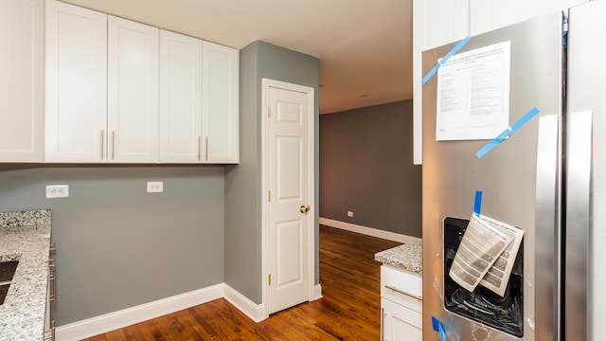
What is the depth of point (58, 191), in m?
2.330
